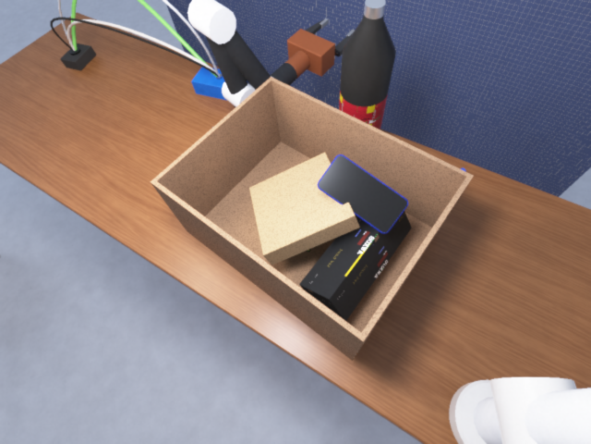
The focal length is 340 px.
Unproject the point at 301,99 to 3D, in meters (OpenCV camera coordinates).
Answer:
(0.011, -0.225, 0.630)

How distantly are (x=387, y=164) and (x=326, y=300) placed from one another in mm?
264

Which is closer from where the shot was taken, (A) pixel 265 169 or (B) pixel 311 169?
(B) pixel 311 169

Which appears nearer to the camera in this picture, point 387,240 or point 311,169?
point 387,240

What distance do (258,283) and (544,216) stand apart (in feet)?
1.832

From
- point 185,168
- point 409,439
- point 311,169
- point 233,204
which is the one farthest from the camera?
point 409,439

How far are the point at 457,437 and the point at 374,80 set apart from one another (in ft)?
1.815

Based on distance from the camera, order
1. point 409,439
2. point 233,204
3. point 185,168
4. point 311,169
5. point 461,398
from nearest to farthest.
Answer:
1. point 461,398
2. point 185,168
3. point 311,169
4. point 233,204
5. point 409,439

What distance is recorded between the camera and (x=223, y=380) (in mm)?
1391

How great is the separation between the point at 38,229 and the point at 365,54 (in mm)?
1964

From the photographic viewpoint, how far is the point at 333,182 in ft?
1.844

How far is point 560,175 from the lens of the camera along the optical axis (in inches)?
40.93

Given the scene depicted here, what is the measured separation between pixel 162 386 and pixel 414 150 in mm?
1367

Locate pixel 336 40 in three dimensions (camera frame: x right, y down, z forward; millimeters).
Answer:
(132, -582, 1099)

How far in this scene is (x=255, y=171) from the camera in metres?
0.754

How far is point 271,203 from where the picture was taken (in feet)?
2.051

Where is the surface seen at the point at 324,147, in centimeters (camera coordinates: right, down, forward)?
(5.9, -15.1, 69.5)

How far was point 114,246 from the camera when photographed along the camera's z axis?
68.04 inches

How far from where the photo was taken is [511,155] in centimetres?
107.9

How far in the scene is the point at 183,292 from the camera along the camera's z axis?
1.585 meters

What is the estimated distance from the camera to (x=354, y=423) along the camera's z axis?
1.288 metres

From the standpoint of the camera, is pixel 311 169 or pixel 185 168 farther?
pixel 311 169

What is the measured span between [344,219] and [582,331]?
42.6 cm
